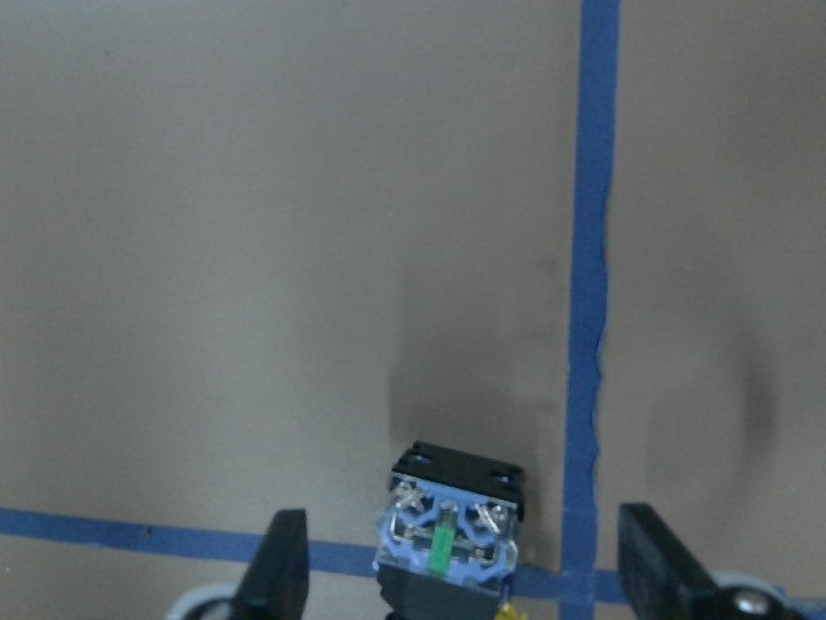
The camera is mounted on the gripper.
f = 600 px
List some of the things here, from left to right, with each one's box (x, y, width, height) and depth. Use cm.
blue tape: [0, 508, 576, 91]; 20.1 cm
blue tape: [563, 0, 57, 575]; 15.5 cm

